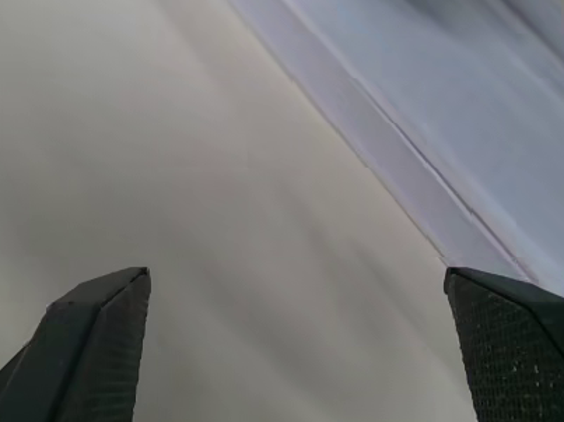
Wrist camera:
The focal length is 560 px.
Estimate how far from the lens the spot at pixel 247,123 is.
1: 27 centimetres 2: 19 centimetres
2
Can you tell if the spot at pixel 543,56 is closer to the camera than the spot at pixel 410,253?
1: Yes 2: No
2
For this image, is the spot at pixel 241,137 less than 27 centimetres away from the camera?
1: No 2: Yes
2
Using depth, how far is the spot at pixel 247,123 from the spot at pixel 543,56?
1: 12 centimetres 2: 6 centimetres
1
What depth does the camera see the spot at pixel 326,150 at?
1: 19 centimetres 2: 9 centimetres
1
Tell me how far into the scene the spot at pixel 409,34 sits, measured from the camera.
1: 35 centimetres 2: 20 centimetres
2
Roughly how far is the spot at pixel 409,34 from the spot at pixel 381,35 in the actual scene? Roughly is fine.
1 centimetre
